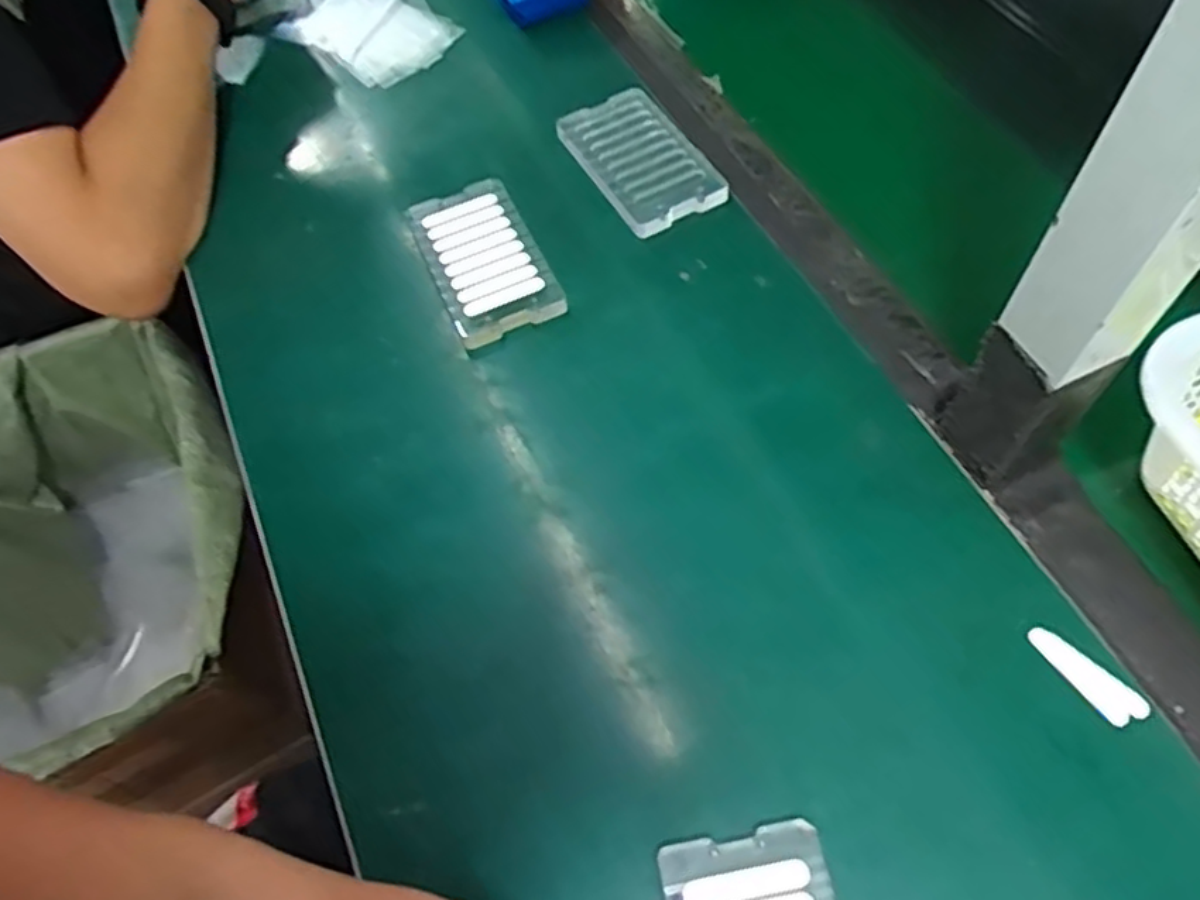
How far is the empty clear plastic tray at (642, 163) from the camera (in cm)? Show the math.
Edge pixels: (557, 121), (729, 197)
Physical span: about 12.8 cm
Apparent span = sqrt((729 - 557)^2 + (197 - 121)^2) = 188 px
Focal length: about 850 px
Distance from the camera = focal length * physical span / apparent span = 850 * 12.8 / 188 = 57.9 cm
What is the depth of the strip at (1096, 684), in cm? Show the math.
Edge pixels: (1026, 633), (1142, 720)
Physical span: about 6.5 cm
Apparent span = sqrt((1142 - 1026)^2 + (720 - 633)^2) = 145 px
Distance from the camera = focal length * physical span / apparent span = 850 * 6.5 / 145 = 38.1 cm
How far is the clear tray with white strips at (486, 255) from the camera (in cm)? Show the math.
Edge pixels: (455, 194), (518, 328)
Physical span: about 9.5 cm
Apparent span = sqrt((518 - 455)^2 + (328 - 194)^2) = 148 px
Distance from the camera = focal length * physical span / apparent span = 850 * 9.5 / 148 = 54.6 cm
